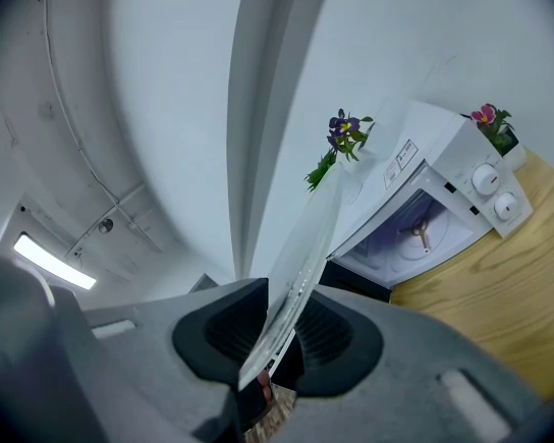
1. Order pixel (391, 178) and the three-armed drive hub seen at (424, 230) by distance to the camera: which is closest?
Pixel (391, 178)
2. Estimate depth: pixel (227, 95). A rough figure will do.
15in
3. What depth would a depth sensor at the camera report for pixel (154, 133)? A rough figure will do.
29in
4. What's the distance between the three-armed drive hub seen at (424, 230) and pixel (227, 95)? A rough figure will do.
28in
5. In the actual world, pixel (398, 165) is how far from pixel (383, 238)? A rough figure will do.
14in
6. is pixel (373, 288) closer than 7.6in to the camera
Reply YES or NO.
NO
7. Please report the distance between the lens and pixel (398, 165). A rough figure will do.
9in
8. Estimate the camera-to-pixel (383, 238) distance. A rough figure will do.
20in
